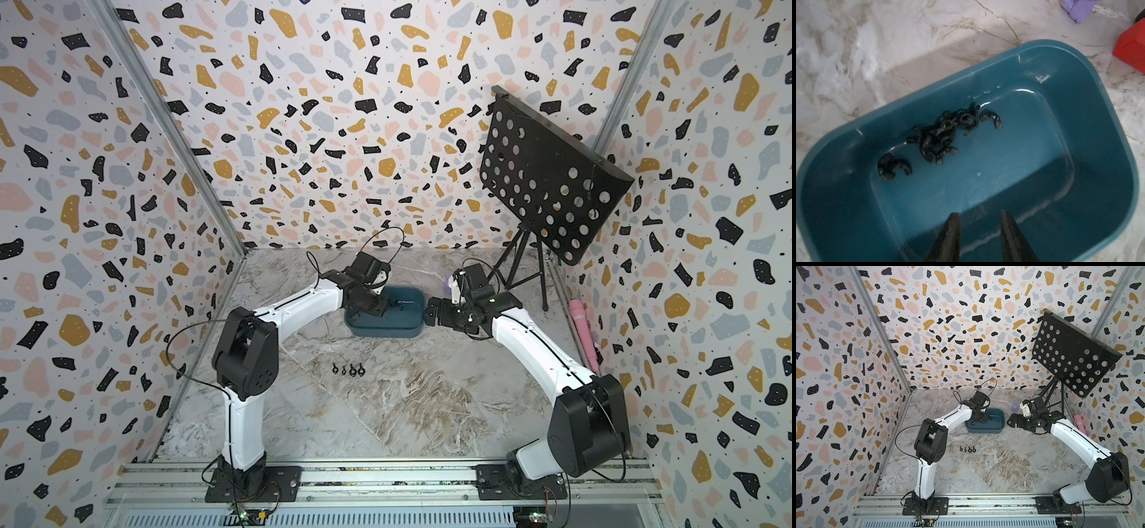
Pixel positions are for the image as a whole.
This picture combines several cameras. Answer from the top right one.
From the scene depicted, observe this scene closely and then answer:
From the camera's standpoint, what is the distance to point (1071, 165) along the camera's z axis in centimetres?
16.3

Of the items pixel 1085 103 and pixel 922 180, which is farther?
pixel 922 180

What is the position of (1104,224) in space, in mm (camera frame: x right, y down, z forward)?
(115, 75, 115)

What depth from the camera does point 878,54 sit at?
0.17m

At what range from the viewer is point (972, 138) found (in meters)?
0.17

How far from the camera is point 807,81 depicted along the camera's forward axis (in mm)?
171

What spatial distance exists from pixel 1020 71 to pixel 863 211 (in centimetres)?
20.1

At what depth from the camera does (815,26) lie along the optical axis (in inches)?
6.91

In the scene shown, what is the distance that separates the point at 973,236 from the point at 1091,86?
0.18 meters

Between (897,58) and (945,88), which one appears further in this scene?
(897,58)

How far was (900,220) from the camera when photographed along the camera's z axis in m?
0.16

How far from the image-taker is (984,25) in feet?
0.59

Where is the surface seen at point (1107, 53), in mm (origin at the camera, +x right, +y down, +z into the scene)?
(180, -95, 183)

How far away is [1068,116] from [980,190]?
0.396 ft

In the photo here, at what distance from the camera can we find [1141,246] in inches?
6.61

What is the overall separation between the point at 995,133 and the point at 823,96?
188mm
